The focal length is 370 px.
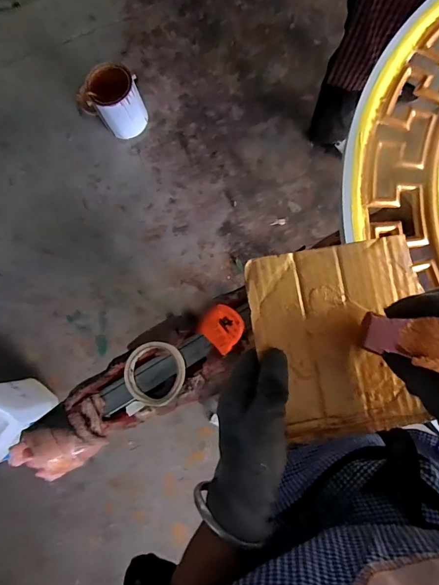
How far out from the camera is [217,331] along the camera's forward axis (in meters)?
0.543

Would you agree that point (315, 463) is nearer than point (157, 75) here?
Yes

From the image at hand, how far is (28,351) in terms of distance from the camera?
139.2 centimetres

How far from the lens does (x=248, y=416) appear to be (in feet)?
0.936

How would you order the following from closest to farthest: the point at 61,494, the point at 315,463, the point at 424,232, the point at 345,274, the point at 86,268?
the point at 345,274 → the point at 315,463 → the point at 424,232 → the point at 61,494 → the point at 86,268

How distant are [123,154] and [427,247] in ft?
4.541

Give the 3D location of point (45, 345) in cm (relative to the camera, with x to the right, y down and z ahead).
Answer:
(-65.4, 19.8, 139.8)

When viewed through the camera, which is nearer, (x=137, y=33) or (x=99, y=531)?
(x=99, y=531)

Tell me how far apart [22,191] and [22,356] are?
75.8 centimetres

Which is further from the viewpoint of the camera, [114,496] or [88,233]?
[88,233]

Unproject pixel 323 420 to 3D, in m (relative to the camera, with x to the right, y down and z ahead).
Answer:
(0.087, 0.108, 0.316)

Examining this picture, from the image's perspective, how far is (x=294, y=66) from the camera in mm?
1565

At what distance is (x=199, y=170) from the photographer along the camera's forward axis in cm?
150.8

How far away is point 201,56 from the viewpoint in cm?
166.1

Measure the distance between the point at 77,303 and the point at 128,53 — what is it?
3.816 ft

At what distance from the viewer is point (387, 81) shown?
506mm

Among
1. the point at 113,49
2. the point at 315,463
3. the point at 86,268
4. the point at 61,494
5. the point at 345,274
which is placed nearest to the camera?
the point at 345,274

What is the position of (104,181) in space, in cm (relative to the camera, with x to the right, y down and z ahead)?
(-48.8, -47.4, 157.9)

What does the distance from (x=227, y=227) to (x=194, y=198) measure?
205 millimetres

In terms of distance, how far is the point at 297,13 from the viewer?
162.5 cm

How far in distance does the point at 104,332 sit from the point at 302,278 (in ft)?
4.015

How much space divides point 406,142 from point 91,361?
1.182 metres

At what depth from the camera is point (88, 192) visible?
1584 mm
